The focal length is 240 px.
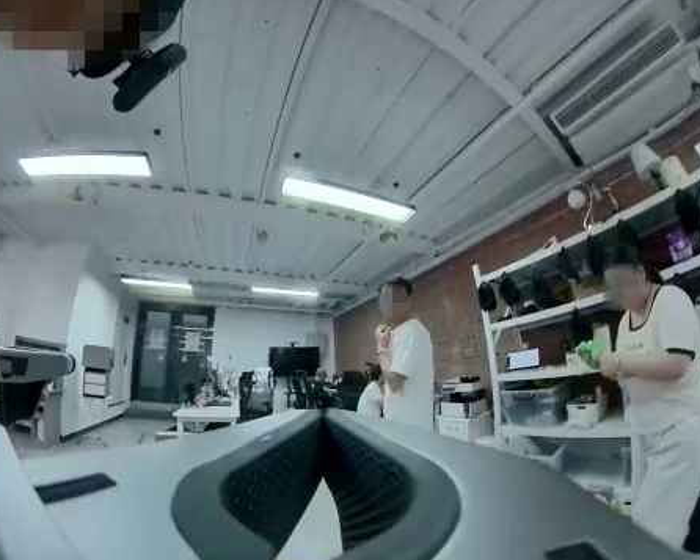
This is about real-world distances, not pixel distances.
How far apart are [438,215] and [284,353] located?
412.1cm

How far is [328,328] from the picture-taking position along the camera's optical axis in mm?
5581

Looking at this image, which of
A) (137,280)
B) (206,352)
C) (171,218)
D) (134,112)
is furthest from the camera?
(206,352)

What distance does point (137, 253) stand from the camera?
2954 mm

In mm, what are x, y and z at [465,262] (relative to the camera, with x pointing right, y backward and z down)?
(1449, -2867, -224)

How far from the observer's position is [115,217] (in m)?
2.10

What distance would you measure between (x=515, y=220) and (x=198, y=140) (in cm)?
309.9

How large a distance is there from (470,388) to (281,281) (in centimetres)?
345.1

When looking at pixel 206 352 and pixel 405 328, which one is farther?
pixel 206 352

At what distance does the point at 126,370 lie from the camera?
3.47m

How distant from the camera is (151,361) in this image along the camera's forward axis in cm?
394.2

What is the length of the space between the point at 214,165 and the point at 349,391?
2959mm

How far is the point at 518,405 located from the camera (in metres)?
1.55

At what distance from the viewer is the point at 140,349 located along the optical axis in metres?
3.91

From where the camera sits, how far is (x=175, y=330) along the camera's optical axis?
434.3 centimetres

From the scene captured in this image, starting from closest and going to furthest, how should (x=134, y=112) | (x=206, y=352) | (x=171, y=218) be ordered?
(x=134, y=112) < (x=171, y=218) < (x=206, y=352)

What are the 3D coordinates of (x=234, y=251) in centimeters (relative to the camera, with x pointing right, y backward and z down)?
(-172.5, -331.5, -44.1)

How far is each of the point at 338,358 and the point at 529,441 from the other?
454.8 cm

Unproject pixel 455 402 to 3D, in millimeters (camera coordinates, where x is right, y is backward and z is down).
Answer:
(1114, -2192, 1243)

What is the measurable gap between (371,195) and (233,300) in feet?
13.66

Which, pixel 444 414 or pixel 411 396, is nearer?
pixel 411 396

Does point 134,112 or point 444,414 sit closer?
point 134,112

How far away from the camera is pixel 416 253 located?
11.710 feet
